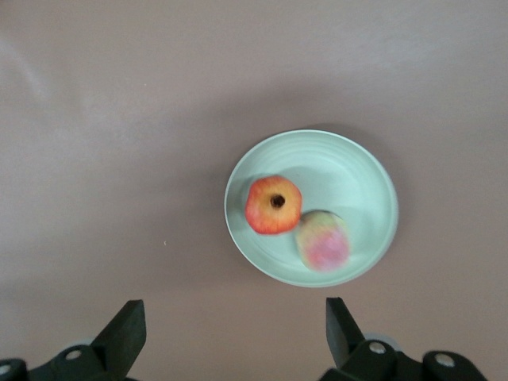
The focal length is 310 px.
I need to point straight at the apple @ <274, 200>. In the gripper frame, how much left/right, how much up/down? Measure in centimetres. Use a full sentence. The gripper should go 3.4 cm to the right and 2.7 cm up.
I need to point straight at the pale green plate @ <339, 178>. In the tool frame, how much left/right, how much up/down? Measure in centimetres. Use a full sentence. Move the gripper 12.2 cm to the right and 4.9 cm up.
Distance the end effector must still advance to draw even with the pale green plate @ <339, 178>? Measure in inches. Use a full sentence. The fingertips would draw even with the pale green plate @ <339, 178> after a forward move of 9.6 in.
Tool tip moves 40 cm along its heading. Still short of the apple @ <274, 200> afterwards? No.
